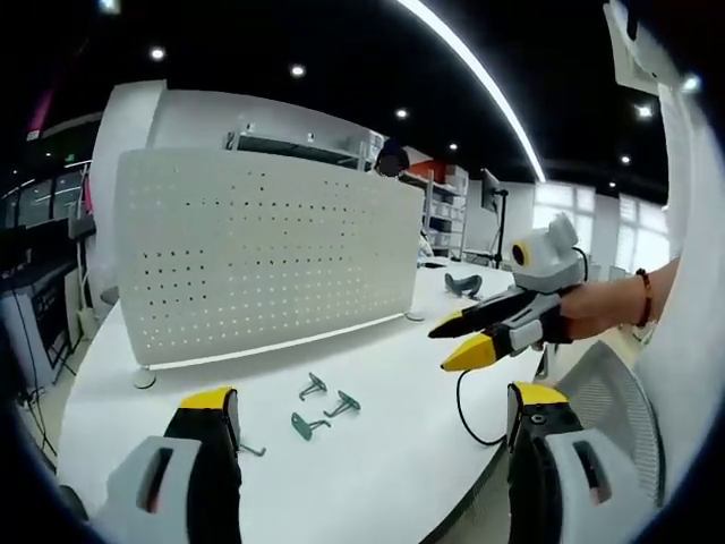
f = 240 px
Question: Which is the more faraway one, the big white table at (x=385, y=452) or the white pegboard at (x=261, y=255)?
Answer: The white pegboard.

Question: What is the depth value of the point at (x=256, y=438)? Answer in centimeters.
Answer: 22.7 cm.

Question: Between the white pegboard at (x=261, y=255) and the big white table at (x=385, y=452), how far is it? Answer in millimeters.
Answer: 363 mm.

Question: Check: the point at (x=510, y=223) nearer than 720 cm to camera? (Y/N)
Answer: Y.

